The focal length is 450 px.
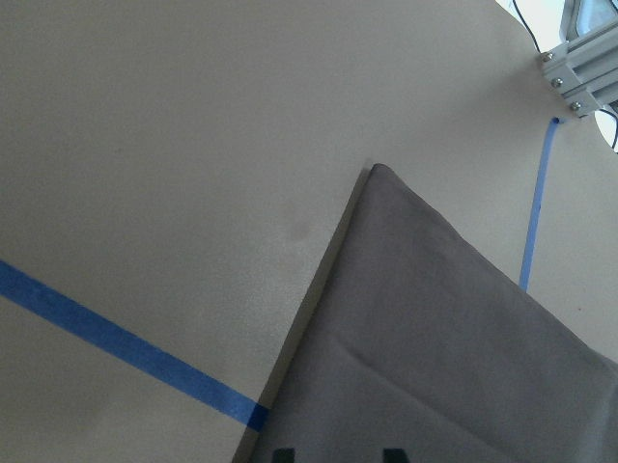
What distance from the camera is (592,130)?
0.455 metres

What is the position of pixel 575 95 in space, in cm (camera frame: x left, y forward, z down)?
(-24.5, 41.3, -12.8)

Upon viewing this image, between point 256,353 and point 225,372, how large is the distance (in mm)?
16

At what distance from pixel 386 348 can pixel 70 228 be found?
163mm

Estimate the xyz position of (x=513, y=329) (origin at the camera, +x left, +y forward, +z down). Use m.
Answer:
(-0.139, 0.305, 0.065)

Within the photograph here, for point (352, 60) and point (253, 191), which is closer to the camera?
point (253, 191)

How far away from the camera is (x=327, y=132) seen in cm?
25.6

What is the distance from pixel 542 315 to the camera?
0.328 meters

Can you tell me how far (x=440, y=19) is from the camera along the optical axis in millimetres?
350

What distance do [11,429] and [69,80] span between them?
0.133m

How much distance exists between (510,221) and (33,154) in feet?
0.999

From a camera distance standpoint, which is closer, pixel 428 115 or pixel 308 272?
pixel 308 272

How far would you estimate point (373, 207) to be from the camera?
26.0 cm

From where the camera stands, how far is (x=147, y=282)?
18.2 cm

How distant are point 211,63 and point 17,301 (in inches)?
5.48

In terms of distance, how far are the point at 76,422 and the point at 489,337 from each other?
23.8 cm

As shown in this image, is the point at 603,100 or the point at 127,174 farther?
the point at 603,100

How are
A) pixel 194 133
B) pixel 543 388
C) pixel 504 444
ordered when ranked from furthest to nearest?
pixel 543 388, pixel 504 444, pixel 194 133

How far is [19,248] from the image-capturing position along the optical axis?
0.527 feet

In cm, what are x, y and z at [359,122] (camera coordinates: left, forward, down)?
(-3.0, 27.3, -6.8)

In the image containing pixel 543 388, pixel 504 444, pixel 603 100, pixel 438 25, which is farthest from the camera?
pixel 603 100

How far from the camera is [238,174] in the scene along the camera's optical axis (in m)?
0.217

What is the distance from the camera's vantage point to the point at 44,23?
0.184 meters
